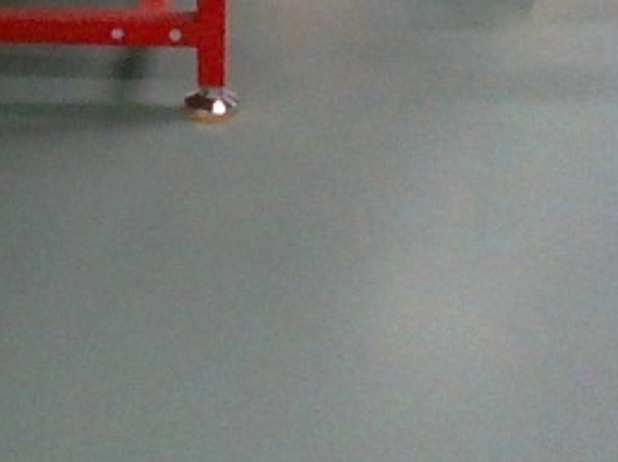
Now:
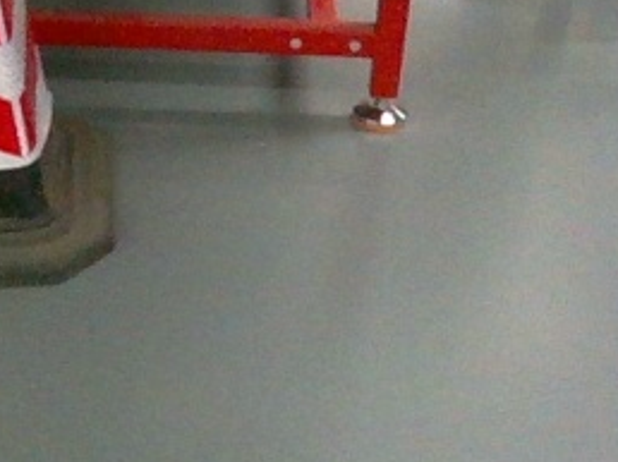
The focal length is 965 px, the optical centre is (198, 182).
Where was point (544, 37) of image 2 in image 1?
[407, 24]
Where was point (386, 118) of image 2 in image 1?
[218, 107]
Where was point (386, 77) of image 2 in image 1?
[212, 66]
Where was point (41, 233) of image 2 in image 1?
out of view
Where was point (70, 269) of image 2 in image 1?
out of view
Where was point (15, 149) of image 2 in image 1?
out of view
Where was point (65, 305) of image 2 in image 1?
out of view
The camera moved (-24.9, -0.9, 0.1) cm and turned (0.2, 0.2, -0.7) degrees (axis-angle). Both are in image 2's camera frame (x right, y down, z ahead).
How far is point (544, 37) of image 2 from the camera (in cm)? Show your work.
Same point in image 1: (407, 24)
Lens distortion: small
Corrected for the turn = (407, 24) rotated by (-0.2, -0.2, 0.7) degrees = (405, 30)
Parallax in x = 405 - 544 = -139 px
Pixels from centre = 405 - 198 = 207 px
Depth = (focal length * move right - pixels from centre * move ahead) / parallax = (965 * (-24.9) - 207 * 0.1) / (-139) = (-24028.5 - 20.7) / (-139) = -24049.2 / (-139) = 173.0 cm
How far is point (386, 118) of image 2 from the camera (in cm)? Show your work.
Same point in image 1: (218, 107)
Lens distortion: small
Corrected for the turn = (218, 107) rotated by (-0.2, -0.2, 0.7) degrees = (216, 111)
Parallax in x = 216 - 386 = -170 px
Pixels from centre = 216 - 198 = 18 px
Depth = (focal length * move right - pixels from centre * move ahead) / parallax = (965 * (-24.9) - 18 * 0.1) / (-170) = (-24028.5 - 1.8) / (-170) = -24030.3 / (-170) = 141.4 cm
